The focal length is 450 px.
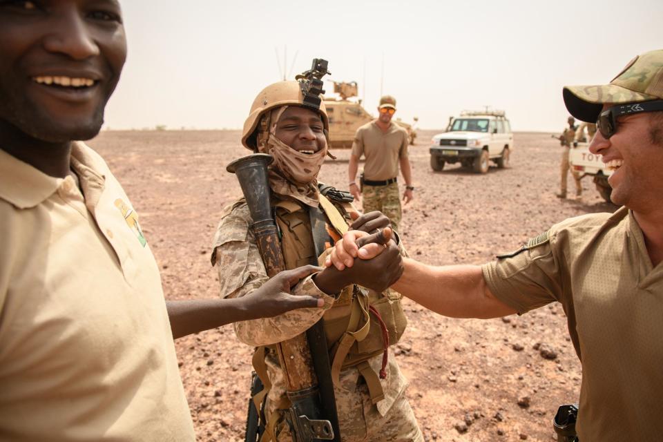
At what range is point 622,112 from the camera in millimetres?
1737

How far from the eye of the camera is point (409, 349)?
4.46 metres

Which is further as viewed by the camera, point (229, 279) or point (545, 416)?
point (545, 416)

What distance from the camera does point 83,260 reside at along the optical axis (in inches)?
40.5

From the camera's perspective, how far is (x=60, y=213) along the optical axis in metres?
1.04

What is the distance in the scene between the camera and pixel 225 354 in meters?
4.45

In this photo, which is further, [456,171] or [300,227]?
[456,171]

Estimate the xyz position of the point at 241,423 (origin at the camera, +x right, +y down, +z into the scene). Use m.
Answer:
(-0.70, 1.57, 3.52)

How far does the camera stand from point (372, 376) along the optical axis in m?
2.21

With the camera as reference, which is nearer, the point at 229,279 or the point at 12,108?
the point at 12,108

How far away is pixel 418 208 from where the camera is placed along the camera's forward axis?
1047cm

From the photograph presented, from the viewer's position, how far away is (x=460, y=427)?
11.1 ft

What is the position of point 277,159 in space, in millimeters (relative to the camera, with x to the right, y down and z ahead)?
(-275, -318, 2332)

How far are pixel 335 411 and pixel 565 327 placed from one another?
3639 millimetres

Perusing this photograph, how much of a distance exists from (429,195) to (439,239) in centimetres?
435

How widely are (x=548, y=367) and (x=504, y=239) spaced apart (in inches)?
160

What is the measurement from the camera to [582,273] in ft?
5.92

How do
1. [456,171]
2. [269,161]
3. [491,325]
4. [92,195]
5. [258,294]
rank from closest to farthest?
1. [92,195]
2. [258,294]
3. [269,161]
4. [491,325]
5. [456,171]

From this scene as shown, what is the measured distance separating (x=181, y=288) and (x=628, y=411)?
17.6 feet

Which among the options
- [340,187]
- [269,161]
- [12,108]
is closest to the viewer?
[12,108]

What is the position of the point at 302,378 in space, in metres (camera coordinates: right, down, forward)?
(-0.13, 0.72, 2.08)

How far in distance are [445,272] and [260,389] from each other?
120 centimetres

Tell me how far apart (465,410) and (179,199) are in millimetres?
10015
